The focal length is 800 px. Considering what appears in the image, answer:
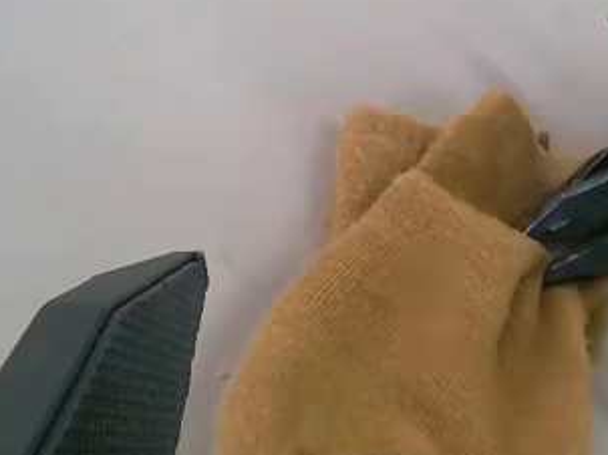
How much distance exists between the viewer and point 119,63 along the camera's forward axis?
174 mm

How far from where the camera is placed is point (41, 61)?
0.539 ft

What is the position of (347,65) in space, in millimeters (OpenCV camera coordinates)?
(12, -43, 212)

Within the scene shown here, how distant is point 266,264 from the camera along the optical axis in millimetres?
167

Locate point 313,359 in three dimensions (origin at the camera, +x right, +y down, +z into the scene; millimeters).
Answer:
(2, 25, 152)

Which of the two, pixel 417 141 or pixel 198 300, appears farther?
pixel 417 141

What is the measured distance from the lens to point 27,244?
0.470ft

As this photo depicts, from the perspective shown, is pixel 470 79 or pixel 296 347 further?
pixel 470 79

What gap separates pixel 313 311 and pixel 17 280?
53mm

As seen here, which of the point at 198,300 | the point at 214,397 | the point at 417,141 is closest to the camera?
the point at 198,300

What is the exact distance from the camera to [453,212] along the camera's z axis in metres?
0.183

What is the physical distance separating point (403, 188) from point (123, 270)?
0.319 feet

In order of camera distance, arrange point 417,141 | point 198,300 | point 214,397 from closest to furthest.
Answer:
point 198,300
point 214,397
point 417,141

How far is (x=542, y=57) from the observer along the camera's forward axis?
0.887 feet

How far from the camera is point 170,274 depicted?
0.309 feet

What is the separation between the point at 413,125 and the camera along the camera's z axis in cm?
20.5

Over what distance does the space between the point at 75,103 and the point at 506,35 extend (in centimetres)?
15.8

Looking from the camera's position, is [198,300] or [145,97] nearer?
[198,300]

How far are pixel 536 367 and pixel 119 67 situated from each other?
0.115m

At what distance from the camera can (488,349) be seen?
0.173 meters

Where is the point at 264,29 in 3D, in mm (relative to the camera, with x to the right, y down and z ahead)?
(-10, -50, 203)

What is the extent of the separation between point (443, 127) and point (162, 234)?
8.9 centimetres

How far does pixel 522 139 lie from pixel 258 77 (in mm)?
77
